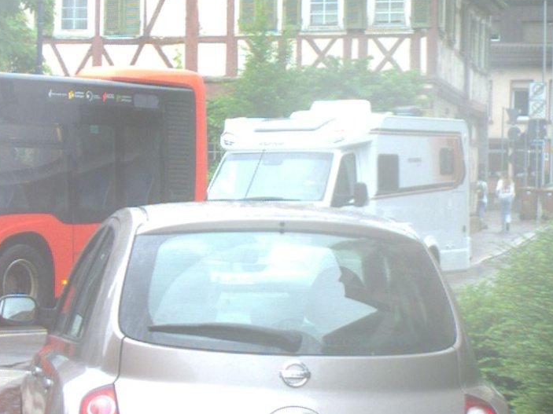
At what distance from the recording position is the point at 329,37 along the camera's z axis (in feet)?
195

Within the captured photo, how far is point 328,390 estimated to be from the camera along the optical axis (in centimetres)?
882

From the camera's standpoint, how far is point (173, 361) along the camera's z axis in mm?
8856

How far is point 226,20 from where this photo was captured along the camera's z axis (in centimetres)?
6034

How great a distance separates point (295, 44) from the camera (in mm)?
55946

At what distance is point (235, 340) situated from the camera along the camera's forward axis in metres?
8.87
